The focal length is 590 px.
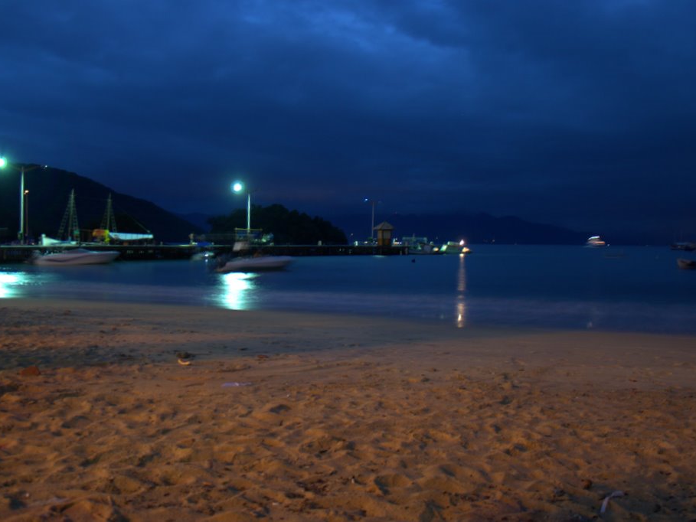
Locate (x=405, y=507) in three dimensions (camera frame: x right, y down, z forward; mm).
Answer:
(376, 1618, 3867)

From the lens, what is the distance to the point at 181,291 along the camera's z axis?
102 ft

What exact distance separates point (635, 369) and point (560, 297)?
23.8 meters

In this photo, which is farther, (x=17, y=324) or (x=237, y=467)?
(x=17, y=324)

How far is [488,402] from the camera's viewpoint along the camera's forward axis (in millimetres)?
6657

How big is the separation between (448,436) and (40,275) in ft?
136

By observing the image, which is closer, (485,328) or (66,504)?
(66,504)

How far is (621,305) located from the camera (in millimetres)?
28133

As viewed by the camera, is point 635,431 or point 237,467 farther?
point 635,431

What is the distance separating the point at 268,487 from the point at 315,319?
14.0 metres

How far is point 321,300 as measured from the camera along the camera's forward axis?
27.6 m

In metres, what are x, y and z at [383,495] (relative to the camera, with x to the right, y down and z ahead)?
(0.24, 1.61, 4.04)

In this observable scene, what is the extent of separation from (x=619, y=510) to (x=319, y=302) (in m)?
22.7

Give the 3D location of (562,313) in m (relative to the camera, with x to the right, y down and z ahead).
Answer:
(8.68, 2.13, 23.91)

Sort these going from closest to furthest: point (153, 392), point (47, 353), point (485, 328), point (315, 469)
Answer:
1. point (315, 469)
2. point (153, 392)
3. point (47, 353)
4. point (485, 328)

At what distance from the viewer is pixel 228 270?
4684 centimetres

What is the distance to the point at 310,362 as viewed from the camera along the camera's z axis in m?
9.44

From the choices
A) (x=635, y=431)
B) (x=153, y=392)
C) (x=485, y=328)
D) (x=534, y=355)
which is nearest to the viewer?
(x=635, y=431)

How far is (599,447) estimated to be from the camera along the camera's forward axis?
511 centimetres

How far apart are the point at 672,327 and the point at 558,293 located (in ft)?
50.6

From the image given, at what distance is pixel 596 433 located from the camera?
550cm

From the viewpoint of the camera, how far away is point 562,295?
34102mm

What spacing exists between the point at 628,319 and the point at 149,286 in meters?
25.0
